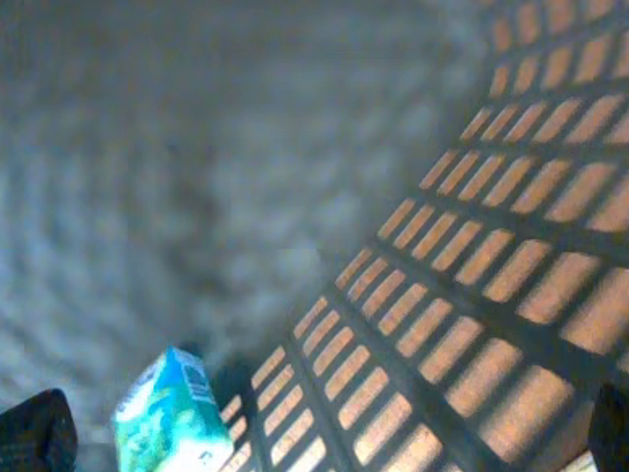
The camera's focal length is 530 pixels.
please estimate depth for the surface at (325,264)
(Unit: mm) About 303 millimeters.
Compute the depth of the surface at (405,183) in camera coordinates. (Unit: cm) It's about 30.2 centimeters away.
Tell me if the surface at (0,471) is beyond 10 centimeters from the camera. no
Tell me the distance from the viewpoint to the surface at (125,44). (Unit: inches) It's roughly 10.8 inches from the lens.
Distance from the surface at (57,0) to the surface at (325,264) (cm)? About 19.5 centimeters.
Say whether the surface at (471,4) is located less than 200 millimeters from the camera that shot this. no
